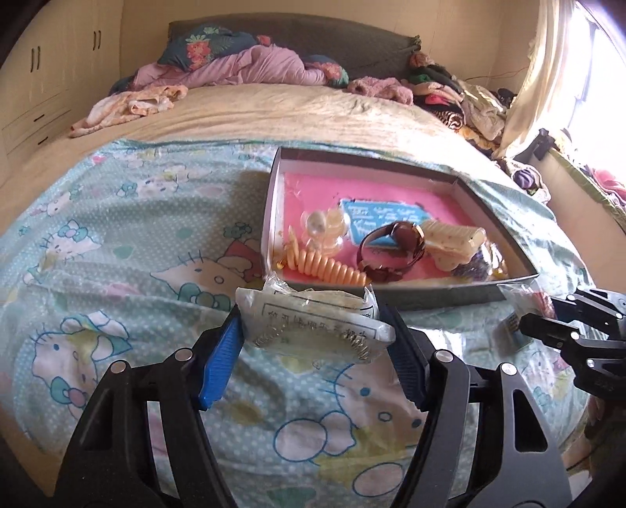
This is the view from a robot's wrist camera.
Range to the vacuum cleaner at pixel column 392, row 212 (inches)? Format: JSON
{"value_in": null}

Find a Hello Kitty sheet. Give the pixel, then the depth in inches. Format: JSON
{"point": [117, 234], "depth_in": 7.9}

